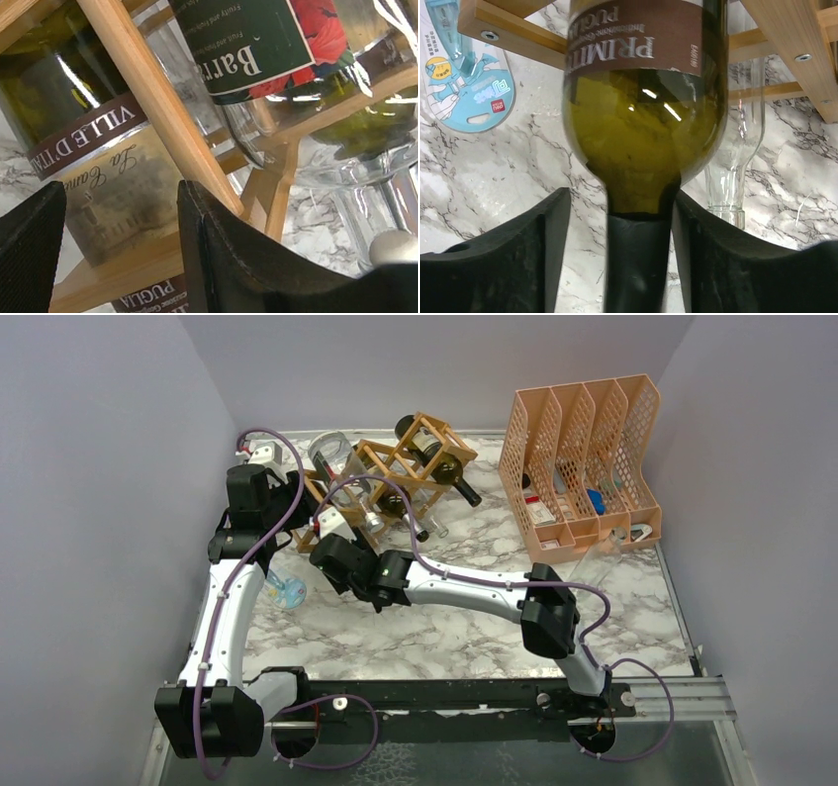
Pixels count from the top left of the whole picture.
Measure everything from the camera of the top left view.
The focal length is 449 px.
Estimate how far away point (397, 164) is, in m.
0.167
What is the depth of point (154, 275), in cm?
17.1
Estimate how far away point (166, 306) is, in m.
0.184
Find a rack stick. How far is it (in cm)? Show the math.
Position in the image: (114, 35)
Endpoints: (139, 104), (171, 85)
Apparent span = √((171 - 139)² + (104 - 85)²) = 37 px
Actual span ≈ 1.4 cm
Distance = focal length · actual span / apparent span = 449 · 1.4 / 37 = 17.0 cm
